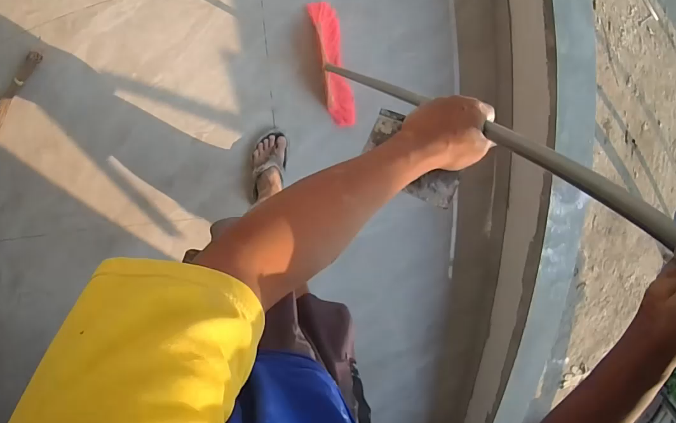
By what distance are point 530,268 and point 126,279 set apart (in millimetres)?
1154

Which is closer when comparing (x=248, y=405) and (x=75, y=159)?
(x=248, y=405)

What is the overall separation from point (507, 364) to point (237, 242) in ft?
4.082

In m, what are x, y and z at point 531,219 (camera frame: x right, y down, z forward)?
(0.605, 0.014, 1.116)

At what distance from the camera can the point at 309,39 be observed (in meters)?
1.110

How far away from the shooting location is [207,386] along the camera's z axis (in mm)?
183

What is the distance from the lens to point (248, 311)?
25.1 centimetres

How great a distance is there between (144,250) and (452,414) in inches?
60.34

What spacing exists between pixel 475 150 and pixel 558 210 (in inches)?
29.46

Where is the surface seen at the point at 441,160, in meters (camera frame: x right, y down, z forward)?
(0.110, -0.055, 0.401)

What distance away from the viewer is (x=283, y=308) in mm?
565

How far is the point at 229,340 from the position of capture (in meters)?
0.223

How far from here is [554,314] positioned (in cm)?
111.1

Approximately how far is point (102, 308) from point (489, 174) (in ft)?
4.385

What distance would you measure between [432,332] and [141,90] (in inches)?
54.77

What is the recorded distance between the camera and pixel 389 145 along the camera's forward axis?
15.00 inches

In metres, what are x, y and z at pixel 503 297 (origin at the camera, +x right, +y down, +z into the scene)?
(0.601, 0.293, 1.290)

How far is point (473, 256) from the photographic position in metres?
1.381

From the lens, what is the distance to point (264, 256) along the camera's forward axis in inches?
11.67
